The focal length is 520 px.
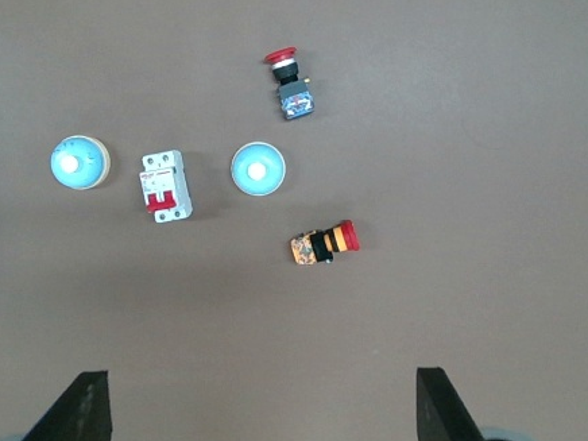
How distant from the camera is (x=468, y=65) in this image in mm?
604

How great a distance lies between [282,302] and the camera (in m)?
0.655

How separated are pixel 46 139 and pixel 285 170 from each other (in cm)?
28.9

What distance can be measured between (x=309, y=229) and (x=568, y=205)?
0.319 m

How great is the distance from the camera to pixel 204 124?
0.617 meters

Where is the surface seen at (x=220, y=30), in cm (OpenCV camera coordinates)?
(-8.6, -22.3, 59.8)

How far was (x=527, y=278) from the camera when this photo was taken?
650 millimetres

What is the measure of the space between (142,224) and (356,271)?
0.881ft

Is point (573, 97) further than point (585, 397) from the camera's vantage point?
No

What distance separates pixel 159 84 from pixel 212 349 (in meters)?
0.333

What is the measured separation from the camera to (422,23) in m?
0.596

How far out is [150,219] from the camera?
637 mm

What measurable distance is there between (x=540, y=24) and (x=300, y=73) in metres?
0.289

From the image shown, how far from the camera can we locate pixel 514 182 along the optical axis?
62.9cm

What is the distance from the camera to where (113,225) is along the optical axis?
638mm

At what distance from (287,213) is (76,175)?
24.7 centimetres

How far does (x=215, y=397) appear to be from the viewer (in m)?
0.677

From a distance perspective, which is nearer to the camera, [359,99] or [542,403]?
[359,99]

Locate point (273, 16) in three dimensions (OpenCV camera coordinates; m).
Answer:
(-0.024, -0.238, 0.595)

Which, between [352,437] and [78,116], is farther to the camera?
[352,437]

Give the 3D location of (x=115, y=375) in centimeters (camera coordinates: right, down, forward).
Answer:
(-22.6, 19.6, 67.2)
